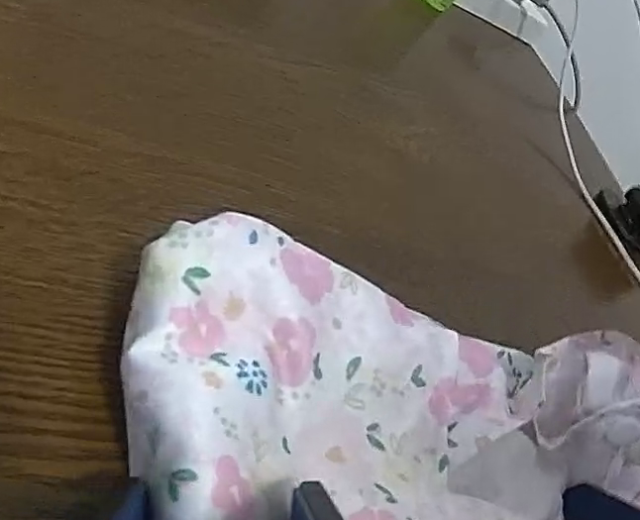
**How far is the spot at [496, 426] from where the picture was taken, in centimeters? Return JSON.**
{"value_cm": 23.2}

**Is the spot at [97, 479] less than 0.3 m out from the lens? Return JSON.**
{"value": true}

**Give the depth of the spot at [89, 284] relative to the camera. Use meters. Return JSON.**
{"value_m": 0.195}

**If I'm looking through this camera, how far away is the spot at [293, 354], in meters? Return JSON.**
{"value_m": 0.185}

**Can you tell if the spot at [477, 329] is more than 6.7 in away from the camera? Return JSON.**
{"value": true}

